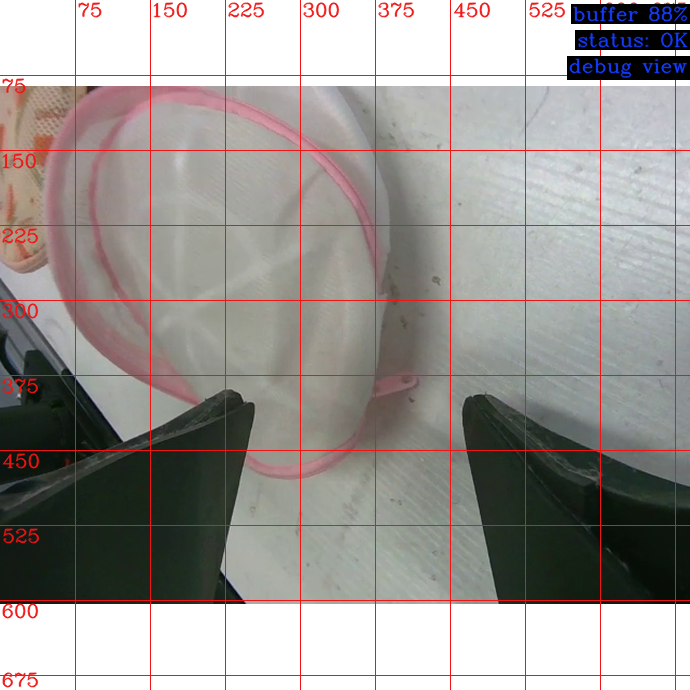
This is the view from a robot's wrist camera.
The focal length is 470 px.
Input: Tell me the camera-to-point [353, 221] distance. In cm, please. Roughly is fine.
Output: about 16 cm
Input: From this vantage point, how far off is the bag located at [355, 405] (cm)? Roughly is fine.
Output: about 18 cm
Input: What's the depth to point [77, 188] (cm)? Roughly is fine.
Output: about 20 cm
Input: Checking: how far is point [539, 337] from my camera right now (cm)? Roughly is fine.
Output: about 16 cm
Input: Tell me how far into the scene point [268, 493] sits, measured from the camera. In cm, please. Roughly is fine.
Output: about 26 cm
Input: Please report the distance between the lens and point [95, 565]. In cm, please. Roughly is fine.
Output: about 7 cm
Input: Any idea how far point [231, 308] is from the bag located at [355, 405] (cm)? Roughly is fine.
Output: about 6 cm
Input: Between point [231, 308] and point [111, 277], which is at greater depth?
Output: point [111, 277]
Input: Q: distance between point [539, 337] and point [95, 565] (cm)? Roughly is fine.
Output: about 14 cm
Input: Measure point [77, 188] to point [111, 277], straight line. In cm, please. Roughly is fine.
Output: about 4 cm
